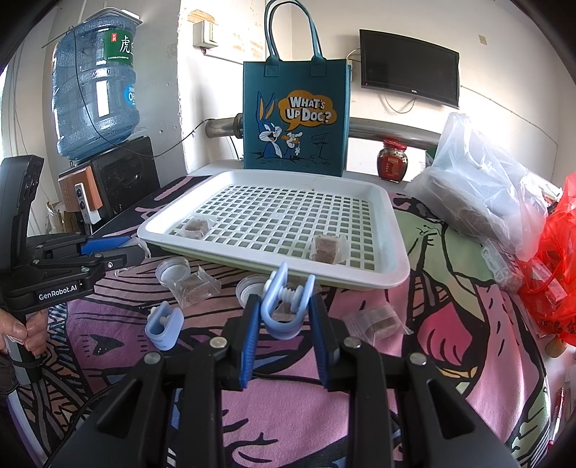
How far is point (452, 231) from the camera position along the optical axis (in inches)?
11.59

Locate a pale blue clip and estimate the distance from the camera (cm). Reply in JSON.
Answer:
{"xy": [286, 310], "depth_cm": 12.0}

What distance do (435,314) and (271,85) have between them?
546 millimetres

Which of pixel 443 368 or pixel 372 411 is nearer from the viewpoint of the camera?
pixel 372 411

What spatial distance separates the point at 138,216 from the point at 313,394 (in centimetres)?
39.6

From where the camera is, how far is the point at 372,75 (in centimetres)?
106.8

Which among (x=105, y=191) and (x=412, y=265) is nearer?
(x=412, y=265)

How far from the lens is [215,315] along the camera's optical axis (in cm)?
18.4

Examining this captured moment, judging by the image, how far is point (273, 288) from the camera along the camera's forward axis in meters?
0.12

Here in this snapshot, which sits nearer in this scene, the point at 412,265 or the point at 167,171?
the point at 412,265

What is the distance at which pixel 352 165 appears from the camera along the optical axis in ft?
4.93

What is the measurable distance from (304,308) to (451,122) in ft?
1.34

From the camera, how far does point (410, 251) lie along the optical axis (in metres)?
0.25

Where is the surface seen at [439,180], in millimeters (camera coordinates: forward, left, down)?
(329, -289, -117)

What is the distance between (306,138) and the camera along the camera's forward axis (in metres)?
0.48

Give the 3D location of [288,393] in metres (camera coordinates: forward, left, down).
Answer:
(0.126, -0.002, 0.103)

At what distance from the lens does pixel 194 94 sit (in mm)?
495

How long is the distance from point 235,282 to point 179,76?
22.35 inches
